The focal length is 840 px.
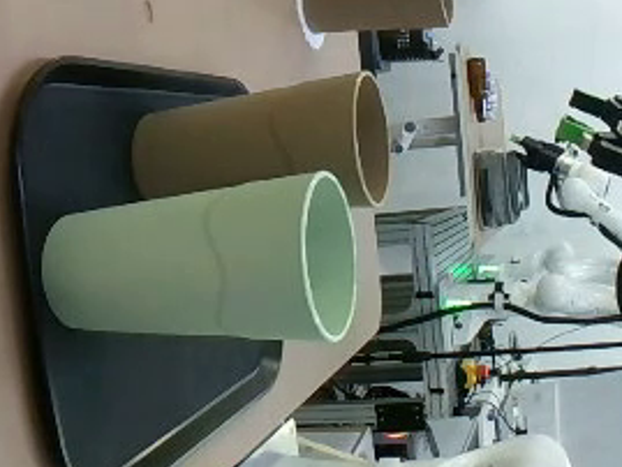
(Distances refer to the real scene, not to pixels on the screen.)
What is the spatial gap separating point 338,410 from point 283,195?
2.05 meters

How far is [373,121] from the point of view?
0.56 meters

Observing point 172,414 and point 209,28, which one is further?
point 209,28

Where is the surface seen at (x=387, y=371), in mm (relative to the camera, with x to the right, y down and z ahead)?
(232, 428, 2577)

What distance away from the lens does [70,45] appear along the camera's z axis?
1.598 ft

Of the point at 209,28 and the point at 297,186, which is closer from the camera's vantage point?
the point at 297,186

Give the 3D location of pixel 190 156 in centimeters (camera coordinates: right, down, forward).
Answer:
(-7.7, -4.9, 52.9)

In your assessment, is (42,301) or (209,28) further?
(209,28)

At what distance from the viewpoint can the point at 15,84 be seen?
0.43m

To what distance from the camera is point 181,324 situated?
427 millimetres

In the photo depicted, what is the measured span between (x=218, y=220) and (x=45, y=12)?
0.17 metres

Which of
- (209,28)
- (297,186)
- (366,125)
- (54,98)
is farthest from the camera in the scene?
(209,28)

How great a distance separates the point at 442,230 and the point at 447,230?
0.68 inches

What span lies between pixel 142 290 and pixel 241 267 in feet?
0.20

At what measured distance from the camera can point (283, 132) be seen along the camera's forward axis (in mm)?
507

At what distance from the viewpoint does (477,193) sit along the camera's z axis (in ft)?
7.79

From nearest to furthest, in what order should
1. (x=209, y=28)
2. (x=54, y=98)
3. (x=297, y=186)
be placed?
(x=297, y=186), (x=54, y=98), (x=209, y=28)

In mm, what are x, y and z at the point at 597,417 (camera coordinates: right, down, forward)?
(1159, 759, 3231)

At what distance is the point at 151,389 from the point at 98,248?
0.517 feet

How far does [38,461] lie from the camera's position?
1.426 ft

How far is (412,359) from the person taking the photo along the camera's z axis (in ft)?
8.29

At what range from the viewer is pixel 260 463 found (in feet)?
3.37

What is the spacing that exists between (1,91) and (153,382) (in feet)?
0.76
